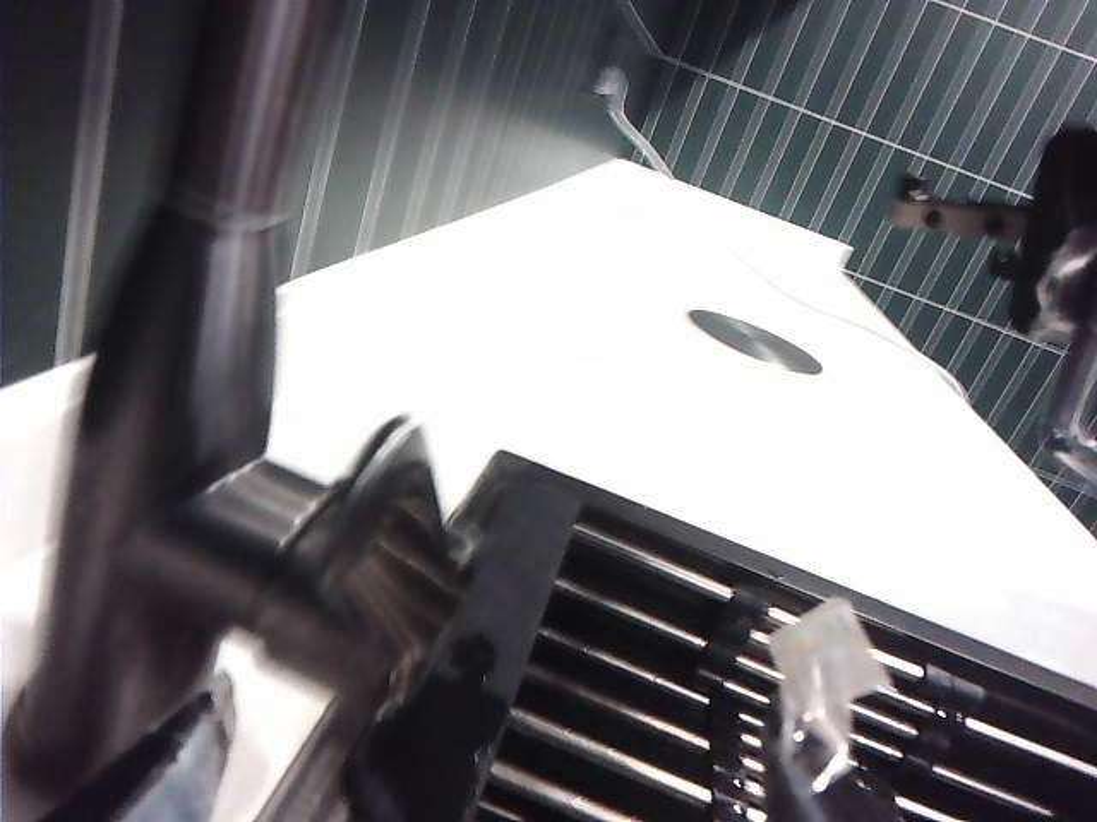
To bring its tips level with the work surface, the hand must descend 12.6 centimeters.
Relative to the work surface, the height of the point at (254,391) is 11.7 centimeters.
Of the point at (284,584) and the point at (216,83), the point at (284,584) is lower.
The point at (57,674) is 4.0 centimeters above the work surface.
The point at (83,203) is 11.6 centimeters above the work surface.
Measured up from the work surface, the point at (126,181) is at 12.2 centimeters.
